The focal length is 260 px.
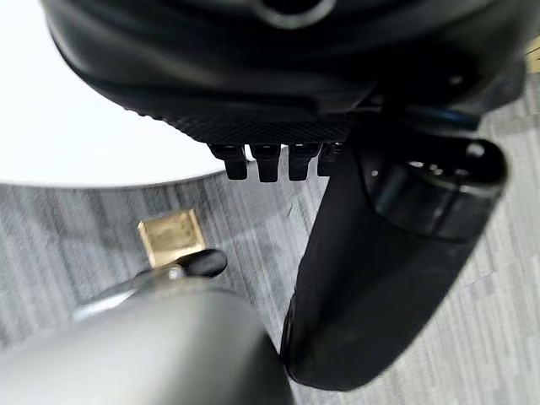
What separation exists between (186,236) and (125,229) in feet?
0.469

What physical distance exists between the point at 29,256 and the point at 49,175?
49.7cm

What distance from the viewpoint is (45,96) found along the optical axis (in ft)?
0.777

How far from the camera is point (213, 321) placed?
0.102 metres

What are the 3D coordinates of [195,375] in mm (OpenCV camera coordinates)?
(-27, 49, 77)

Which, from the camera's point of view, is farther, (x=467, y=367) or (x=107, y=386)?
(x=467, y=367)

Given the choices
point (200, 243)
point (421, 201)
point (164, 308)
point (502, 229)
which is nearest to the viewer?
point (421, 201)

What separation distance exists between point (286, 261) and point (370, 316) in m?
0.647

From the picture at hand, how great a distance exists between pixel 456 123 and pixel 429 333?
0.953 metres

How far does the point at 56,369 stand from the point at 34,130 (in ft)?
0.851

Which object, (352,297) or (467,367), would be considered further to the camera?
(467,367)

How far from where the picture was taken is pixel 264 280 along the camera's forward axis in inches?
26.75

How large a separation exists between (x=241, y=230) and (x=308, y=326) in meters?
0.607

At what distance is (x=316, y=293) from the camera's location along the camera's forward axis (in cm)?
6.9

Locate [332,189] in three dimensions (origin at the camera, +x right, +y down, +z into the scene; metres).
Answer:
(0.012, -0.006, 0.062)

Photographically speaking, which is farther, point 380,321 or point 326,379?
point 326,379

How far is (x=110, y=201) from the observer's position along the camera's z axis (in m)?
0.606

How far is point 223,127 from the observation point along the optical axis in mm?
75

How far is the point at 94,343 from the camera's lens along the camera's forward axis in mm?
81

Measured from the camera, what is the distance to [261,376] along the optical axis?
3.45 inches

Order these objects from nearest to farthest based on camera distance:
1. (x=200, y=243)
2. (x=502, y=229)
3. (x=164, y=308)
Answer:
1. (x=164, y=308)
2. (x=200, y=243)
3. (x=502, y=229)

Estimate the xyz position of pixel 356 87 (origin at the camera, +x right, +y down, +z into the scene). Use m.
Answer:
(0.015, -0.026, 0.054)

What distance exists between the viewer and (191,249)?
0.620m
